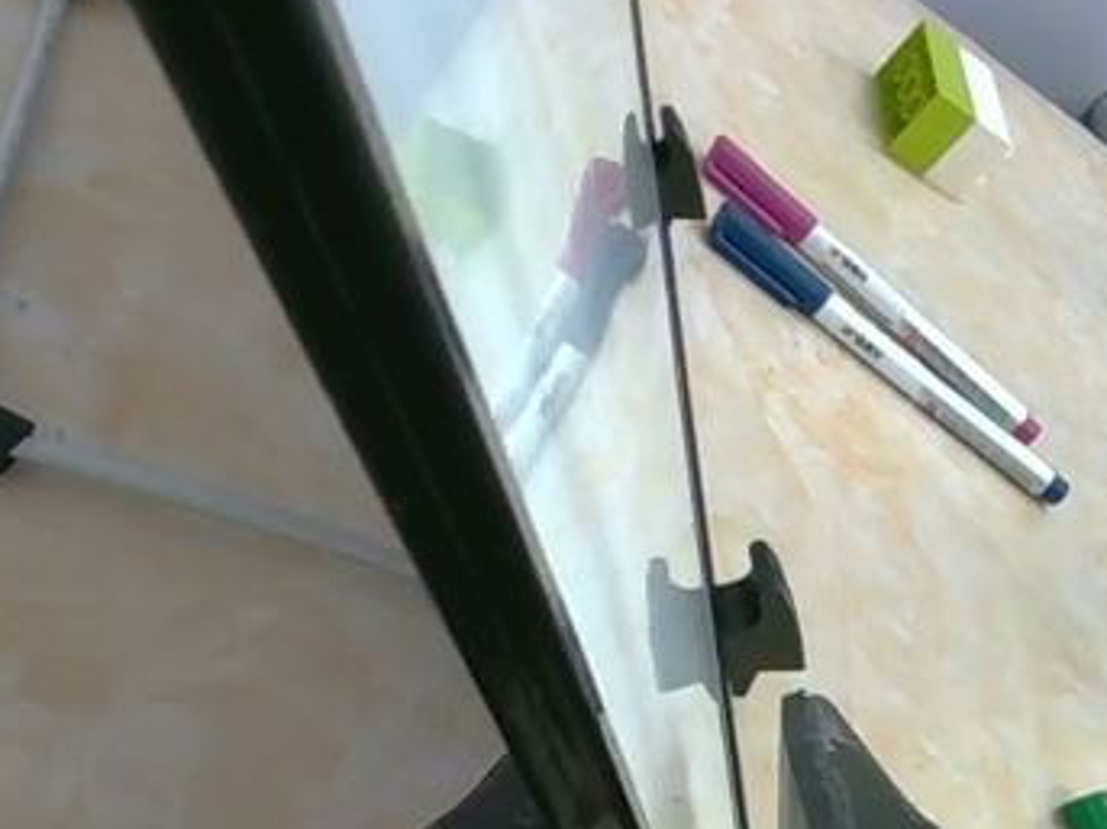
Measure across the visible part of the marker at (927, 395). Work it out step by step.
Real span ≈ 14.2 cm
Edge pixels: (714, 218), (1056, 502)
Span in pixels = √((1056 - 714)² + (502 - 218)²) = 445 px
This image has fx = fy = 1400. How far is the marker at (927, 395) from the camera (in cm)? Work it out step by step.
Distance = focal length × real span / span in pixels = 1400 × 14.2 / 445 = 44.7 cm
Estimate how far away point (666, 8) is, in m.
0.503
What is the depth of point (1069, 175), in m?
0.683
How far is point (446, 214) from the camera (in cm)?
6.8
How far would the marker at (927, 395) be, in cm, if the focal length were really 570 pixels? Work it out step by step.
Distance = focal length × real span / span in pixels = 570 × 14.2 / 445 = 18.2 cm
